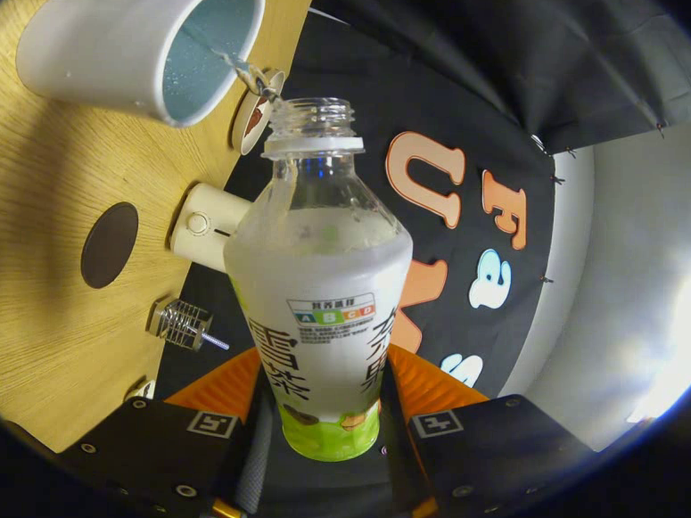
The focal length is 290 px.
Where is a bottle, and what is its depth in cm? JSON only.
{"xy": [318, 246], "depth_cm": 7.3}
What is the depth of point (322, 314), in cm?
7.4
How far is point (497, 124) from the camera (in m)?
0.999
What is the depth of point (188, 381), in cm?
55.9
